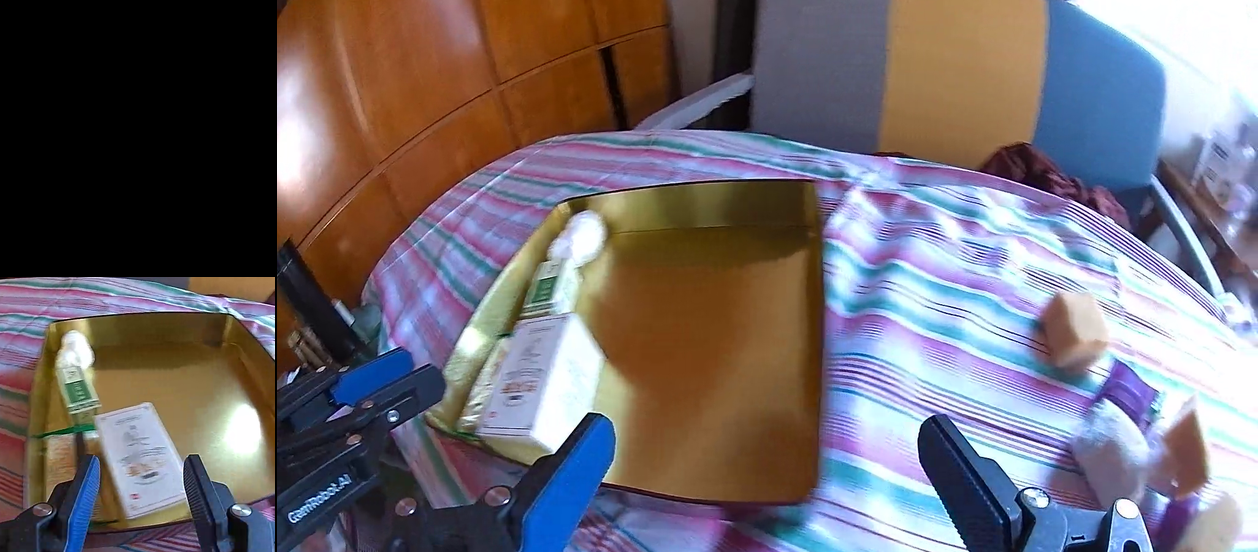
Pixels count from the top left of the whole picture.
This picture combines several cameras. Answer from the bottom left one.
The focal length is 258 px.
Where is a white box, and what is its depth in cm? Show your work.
Pixel: (140, 456)
Edges: (108, 470), (175, 448)
Span in the image = √((175 − 108)² + (470 − 448)²) = 71 px
Actual span ≈ 5.4 cm
Depth = focal length × actual span ÷ span in the image = 258 × 5.4 ÷ 71 = 19.6 cm
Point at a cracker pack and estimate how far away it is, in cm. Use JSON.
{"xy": [59, 469], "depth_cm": 20.7}
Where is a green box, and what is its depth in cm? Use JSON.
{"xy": [78, 393], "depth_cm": 26.2}
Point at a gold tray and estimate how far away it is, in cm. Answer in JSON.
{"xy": [268, 368], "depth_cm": 29.9}
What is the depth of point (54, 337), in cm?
32.8
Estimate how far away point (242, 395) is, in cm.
31.8
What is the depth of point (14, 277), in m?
1.079
